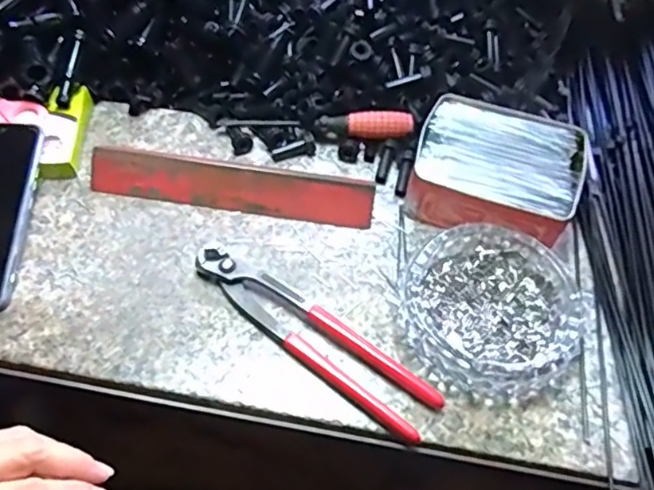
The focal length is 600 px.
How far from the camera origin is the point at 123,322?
428mm

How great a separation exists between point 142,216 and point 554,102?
14.74 inches

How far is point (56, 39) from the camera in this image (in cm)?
52.3

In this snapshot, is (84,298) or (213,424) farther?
(213,424)

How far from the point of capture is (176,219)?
482 mm

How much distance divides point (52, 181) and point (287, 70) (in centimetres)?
22.7

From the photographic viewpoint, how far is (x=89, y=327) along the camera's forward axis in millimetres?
425

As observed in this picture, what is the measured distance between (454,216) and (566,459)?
0.612 ft

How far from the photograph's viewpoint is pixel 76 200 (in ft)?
1.605

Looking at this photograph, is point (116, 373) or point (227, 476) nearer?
point (116, 373)

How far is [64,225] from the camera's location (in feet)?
1.555

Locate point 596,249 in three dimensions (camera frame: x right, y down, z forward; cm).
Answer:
(20.8, 0.3, 48.5)

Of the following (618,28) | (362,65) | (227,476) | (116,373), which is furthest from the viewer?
(227,476)

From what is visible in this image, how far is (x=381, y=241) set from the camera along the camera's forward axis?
0.484 m

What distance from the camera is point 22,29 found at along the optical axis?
0.504m

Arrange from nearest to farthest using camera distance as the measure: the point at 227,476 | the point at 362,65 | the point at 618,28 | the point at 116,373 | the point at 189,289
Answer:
the point at 116,373 → the point at 189,289 → the point at 362,65 → the point at 618,28 → the point at 227,476

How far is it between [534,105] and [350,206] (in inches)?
7.67

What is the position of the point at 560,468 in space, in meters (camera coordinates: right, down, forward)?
(0.147, 0.142, 0.394)

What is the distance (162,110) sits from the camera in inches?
21.78

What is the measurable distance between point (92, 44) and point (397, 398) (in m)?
0.392

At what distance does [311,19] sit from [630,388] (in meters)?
0.385

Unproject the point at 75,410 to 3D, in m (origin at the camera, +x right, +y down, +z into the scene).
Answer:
(-0.387, 0.255, 0.904)
